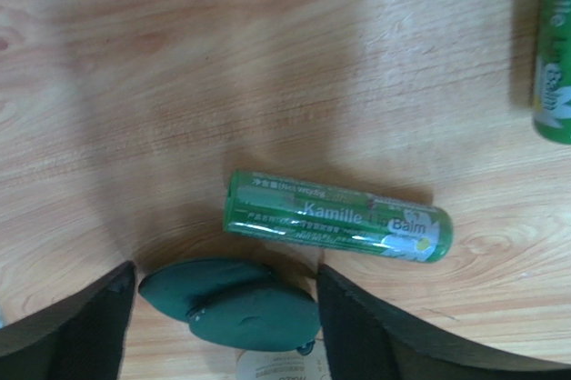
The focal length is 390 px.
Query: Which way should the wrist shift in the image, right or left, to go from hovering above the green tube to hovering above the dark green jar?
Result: left
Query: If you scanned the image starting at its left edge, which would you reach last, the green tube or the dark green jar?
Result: the green tube
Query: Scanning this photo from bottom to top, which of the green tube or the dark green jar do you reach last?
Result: the green tube
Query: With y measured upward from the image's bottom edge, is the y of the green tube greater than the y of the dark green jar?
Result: yes
